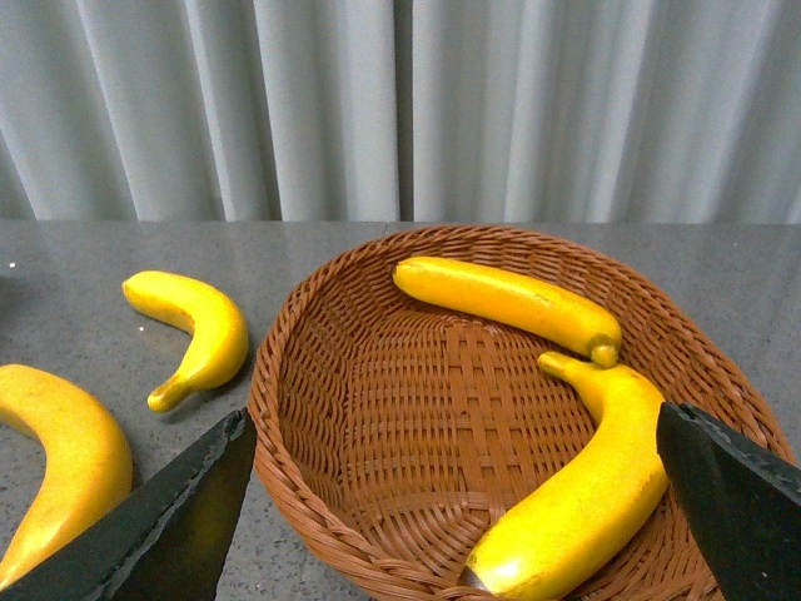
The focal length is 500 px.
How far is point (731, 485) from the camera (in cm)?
8.0
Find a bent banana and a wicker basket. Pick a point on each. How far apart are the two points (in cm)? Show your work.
Bent banana: pixel (507, 297), depth ≈ 37.5 cm
Wicker basket: pixel (409, 418), depth ≈ 31.1 cm
Gap in the image plane ≈ 10.7 cm
Depth gap = 37.5 − 31.1 = 6.4 cm
Straight-line distance = √(gap in the image plane² + depth gap²) = √(10.7² + 6.4²) = 12.5 cm
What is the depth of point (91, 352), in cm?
39.4
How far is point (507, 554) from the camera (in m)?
0.192
